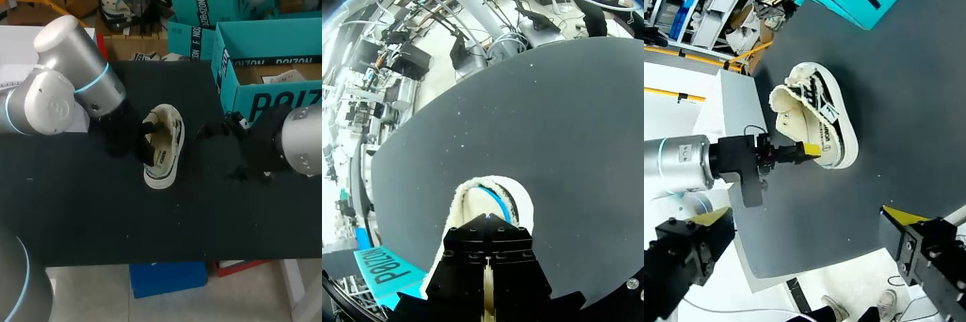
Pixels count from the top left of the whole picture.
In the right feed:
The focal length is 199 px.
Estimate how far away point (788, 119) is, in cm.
39.2
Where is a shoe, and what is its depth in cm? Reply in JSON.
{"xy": [811, 110], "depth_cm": 34.7}
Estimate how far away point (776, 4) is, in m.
1.46
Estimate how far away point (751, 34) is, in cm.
225.8
